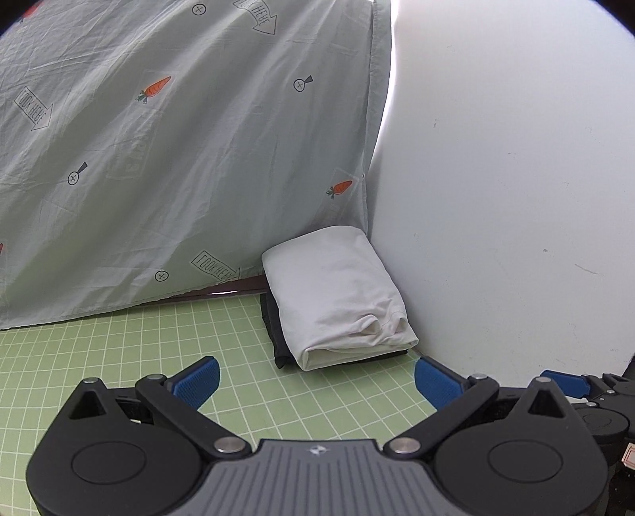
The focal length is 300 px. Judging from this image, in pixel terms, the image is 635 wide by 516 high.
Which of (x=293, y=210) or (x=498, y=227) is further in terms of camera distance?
(x=293, y=210)

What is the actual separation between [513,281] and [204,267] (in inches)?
23.39

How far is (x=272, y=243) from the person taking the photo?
0.668 m

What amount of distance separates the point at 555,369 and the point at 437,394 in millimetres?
385

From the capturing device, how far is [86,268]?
0.499 m

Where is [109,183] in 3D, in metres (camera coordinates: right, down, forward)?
(-0.407, -0.210, 0.447)

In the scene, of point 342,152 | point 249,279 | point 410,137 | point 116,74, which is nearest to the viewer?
point 116,74

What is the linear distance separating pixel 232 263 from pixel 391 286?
34.6cm

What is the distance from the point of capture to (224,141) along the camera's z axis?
505mm

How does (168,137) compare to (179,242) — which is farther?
(179,242)

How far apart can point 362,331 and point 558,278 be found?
0.336 metres

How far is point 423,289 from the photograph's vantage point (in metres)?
0.587

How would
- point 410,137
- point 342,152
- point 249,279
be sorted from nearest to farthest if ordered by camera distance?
point 410,137 → point 342,152 → point 249,279

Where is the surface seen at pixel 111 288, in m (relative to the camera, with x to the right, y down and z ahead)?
(-0.449, -0.005, 0.536)

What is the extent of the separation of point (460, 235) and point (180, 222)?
0.542m

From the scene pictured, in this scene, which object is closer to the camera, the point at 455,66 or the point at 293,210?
the point at 455,66

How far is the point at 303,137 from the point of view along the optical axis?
0.561 m

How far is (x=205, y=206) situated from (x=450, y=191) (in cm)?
47.5

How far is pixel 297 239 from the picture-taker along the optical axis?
680 mm

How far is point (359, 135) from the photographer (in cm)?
60.7

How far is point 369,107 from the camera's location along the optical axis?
0.565m

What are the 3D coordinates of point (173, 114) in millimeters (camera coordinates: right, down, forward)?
(-272, -335, 440)

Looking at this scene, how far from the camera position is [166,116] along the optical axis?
17.15 inches
